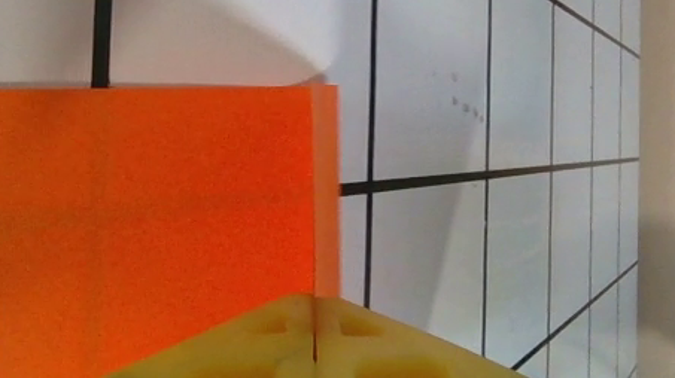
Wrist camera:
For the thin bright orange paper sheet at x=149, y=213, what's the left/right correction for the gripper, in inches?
left by 1.3
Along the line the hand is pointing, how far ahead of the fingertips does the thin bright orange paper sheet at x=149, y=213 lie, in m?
0.031
